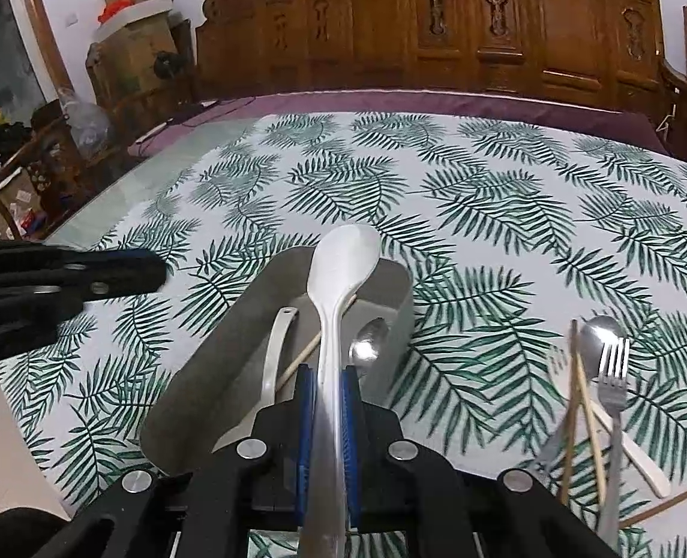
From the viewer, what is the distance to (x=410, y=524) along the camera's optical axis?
0.208ft

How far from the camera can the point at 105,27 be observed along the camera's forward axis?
4.339 feet

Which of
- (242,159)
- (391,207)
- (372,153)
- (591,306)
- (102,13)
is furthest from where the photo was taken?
(102,13)

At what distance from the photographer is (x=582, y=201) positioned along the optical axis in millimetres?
382

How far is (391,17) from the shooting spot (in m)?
1.112

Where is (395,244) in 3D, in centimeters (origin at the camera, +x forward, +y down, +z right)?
(37.8, -3.5, 5.3)

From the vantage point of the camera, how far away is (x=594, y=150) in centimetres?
47.7

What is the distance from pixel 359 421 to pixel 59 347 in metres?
0.445

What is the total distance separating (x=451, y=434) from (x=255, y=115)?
1356 mm

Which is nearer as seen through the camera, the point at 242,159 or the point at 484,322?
the point at 484,322

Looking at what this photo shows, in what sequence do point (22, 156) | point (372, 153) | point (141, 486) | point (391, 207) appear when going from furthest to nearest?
point (22, 156) > point (372, 153) > point (391, 207) > point (141, 486)

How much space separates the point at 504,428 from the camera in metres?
0.216

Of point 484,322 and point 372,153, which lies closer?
point 484,322

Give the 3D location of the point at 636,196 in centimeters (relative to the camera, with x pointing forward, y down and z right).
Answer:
(37.2, -11.2, 39.4)

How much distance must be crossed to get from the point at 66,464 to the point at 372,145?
59.8 centimetres

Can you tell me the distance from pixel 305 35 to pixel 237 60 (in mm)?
420

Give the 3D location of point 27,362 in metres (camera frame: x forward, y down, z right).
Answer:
(0.342, 0.107, -0.410)

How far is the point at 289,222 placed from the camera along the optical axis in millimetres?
446

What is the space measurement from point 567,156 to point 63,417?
729mm

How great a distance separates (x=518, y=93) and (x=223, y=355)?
1.225 meters

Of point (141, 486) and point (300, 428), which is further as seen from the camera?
point (300, 428)

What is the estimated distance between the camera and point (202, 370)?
24.8 cm

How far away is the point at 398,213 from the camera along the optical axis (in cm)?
42.1
